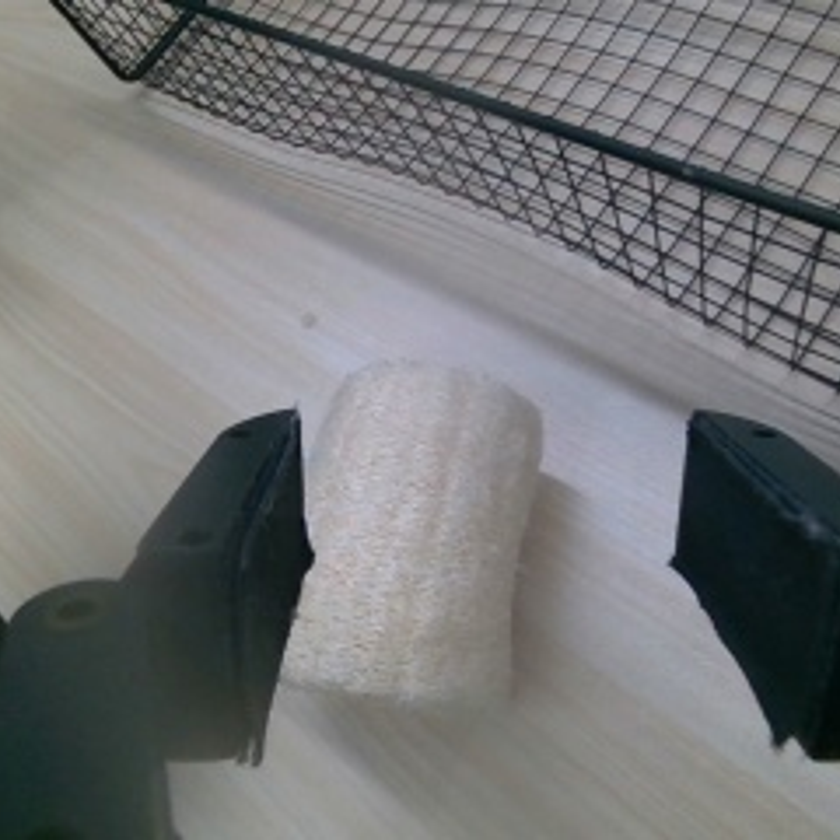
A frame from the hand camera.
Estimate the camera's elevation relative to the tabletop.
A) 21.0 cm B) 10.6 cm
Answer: A
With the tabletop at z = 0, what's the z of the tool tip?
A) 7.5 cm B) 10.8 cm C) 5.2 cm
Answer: B
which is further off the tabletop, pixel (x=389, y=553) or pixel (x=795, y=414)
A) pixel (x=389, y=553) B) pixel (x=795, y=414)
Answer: A
